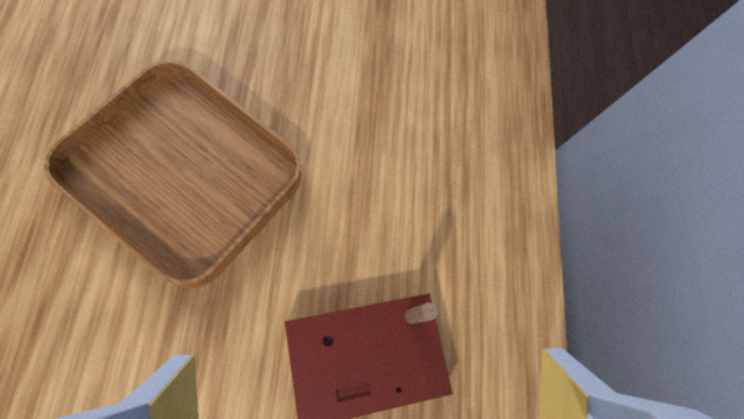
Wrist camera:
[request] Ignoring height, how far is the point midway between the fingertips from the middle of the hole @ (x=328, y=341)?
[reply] About 1.6 cm
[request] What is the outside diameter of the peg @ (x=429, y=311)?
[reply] About 1.1 cm
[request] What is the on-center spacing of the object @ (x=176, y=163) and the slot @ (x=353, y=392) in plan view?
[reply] About 23.4 cm
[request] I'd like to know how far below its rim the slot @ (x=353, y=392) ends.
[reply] About 0.3 cm
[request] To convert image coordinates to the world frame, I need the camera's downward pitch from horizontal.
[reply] About 72°
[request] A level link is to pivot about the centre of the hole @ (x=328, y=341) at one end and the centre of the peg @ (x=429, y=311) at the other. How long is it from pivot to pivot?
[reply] About 6.9 cm
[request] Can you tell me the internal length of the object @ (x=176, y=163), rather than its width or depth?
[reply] About 16.5 cm
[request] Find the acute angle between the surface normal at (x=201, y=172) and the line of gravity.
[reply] About 0°
